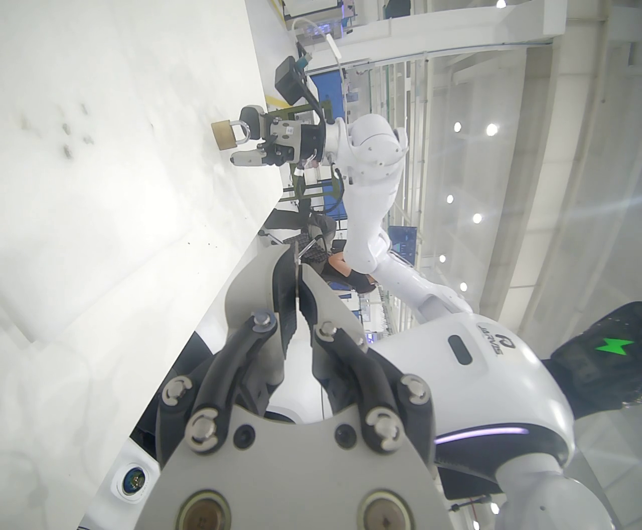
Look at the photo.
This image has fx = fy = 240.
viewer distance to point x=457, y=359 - 1.4 ft
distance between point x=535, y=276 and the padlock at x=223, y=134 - 17.1 ft
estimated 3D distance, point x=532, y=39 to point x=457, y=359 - 15.4 ft
